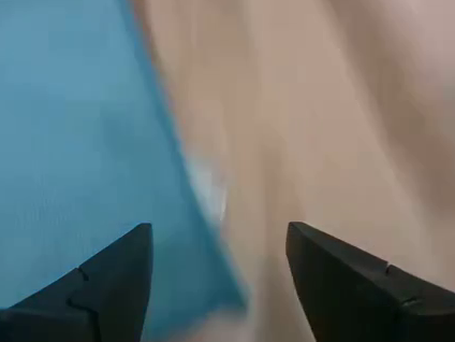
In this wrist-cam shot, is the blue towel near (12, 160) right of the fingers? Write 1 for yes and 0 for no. 0
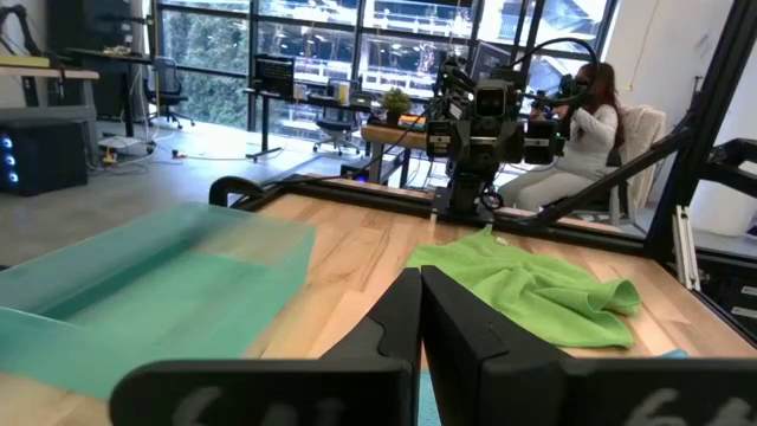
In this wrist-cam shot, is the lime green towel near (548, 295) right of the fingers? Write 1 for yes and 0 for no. 1
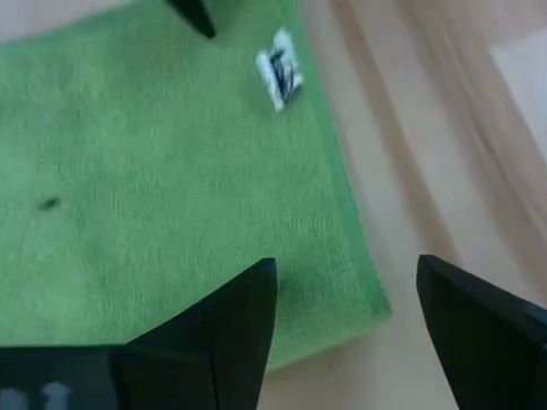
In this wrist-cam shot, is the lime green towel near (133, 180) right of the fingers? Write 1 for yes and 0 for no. 0
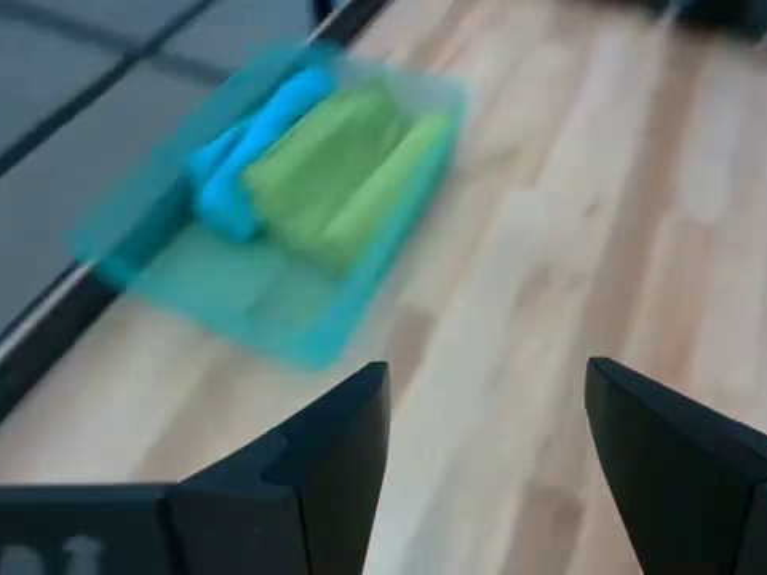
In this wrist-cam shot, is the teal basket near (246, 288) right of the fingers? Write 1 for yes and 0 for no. 0
